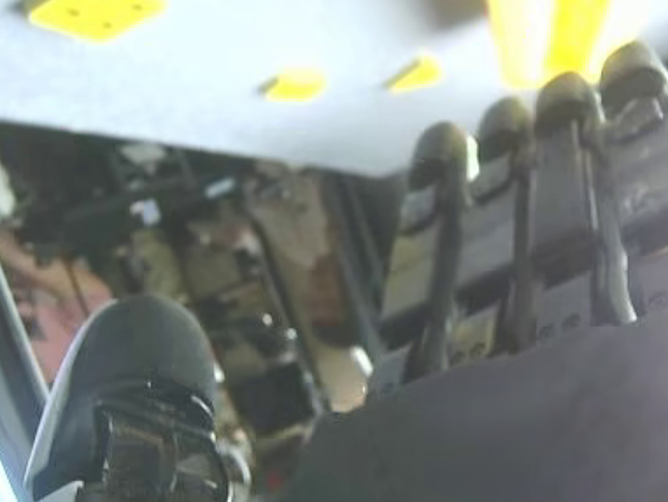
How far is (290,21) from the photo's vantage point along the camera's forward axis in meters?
0.343

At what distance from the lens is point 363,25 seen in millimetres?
372

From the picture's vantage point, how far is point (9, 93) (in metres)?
0.327

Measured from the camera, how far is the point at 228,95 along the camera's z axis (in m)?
0.408

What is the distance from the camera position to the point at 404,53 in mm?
432

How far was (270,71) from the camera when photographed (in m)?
0.394

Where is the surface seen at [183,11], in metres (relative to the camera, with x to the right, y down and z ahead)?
(-0.071, -0.116, 0.306)

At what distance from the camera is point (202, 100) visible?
0.403 m

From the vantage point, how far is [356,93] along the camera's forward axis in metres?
0.477

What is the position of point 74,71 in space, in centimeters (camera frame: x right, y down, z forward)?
(-12.7, -9.0, 32.7)

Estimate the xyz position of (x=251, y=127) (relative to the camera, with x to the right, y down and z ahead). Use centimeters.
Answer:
(-6.0, -9.4, 46.9)

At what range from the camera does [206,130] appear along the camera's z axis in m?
0.449
